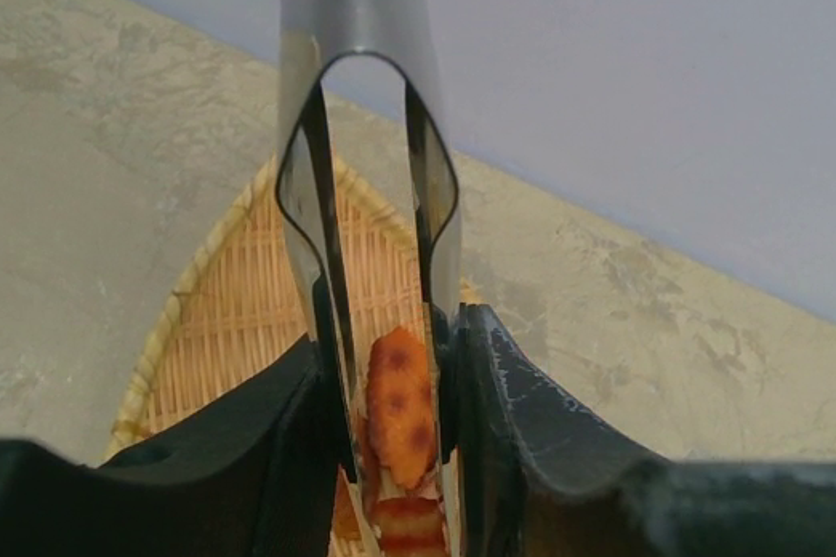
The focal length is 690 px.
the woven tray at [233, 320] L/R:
left
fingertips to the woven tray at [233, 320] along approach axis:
95 millimetres
